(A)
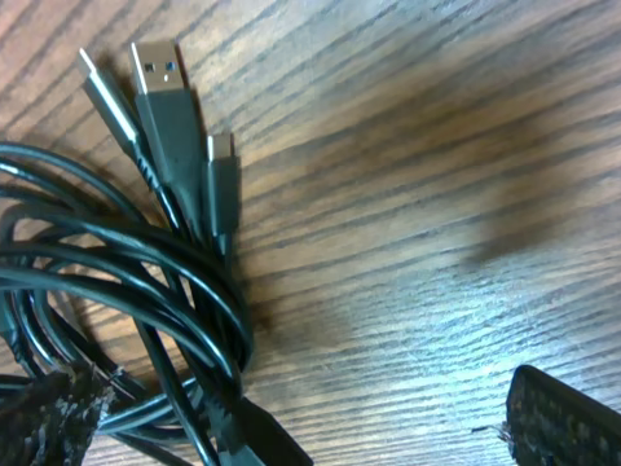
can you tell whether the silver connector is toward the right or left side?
Left.
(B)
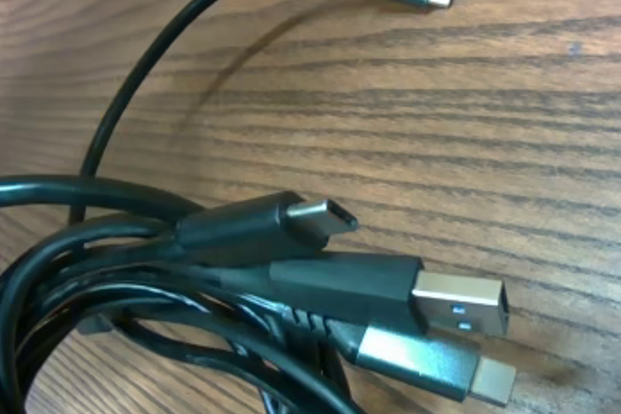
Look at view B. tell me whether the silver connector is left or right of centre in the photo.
Right.
